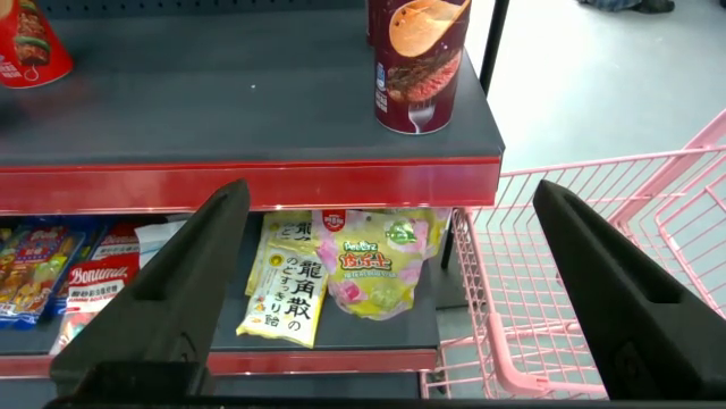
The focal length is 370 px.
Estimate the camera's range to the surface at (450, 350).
103.1 cm.
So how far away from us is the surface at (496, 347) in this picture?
39.9 cm.
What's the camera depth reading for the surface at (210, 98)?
35.7 cm.
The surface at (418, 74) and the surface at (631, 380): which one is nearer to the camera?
The surface at (631, 380).
